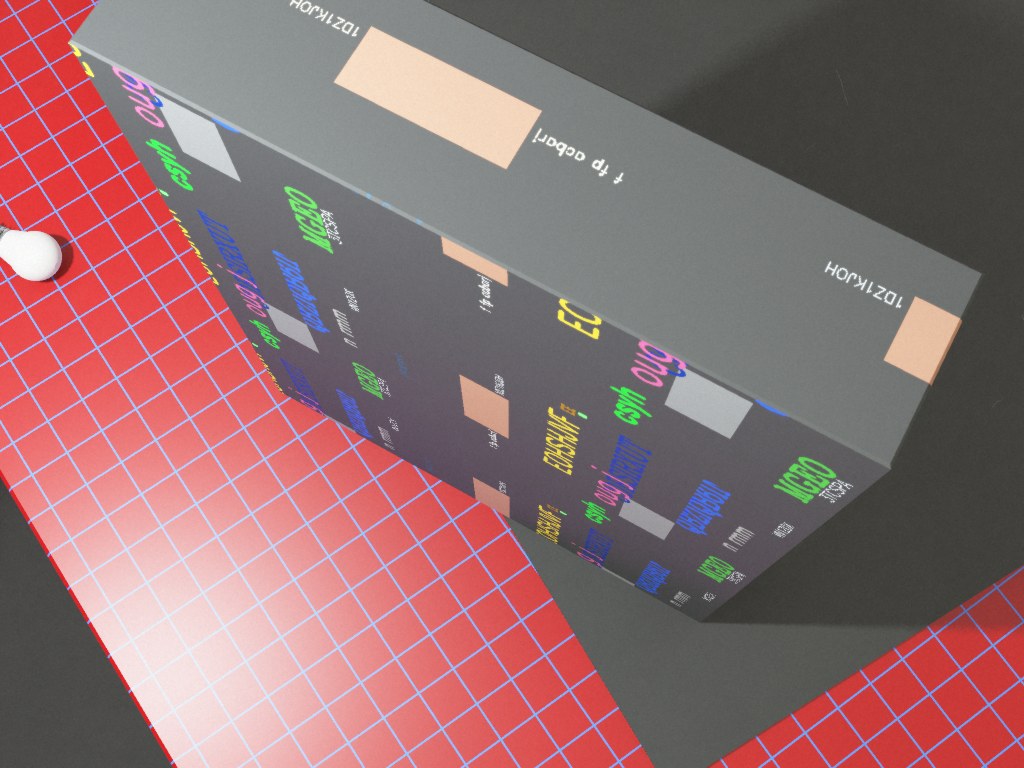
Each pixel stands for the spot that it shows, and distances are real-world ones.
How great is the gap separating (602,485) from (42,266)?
0.310m

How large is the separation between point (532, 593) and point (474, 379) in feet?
0.653

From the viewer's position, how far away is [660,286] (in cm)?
28.8

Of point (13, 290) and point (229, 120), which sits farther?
point (13, 290)

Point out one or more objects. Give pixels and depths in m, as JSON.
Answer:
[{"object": "box", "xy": [532, 278], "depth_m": 0.289}]

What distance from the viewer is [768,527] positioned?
1.205 feet

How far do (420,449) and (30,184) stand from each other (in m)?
0.248

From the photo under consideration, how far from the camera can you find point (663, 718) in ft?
1.795

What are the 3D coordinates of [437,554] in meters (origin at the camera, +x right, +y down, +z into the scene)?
(-0.033, 0.076, 0.569)

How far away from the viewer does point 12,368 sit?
1.951 feet

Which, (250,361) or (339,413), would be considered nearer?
(339,413)

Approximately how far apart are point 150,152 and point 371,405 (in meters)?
0.176

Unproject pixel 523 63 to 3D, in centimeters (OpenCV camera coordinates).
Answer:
(0.3, -7.6, 30.5)

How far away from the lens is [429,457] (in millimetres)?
542

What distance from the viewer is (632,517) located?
445 millimetres

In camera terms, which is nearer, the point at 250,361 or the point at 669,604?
the point at 669,604

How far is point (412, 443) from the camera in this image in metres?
0.534

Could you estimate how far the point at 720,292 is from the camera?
28.8cm
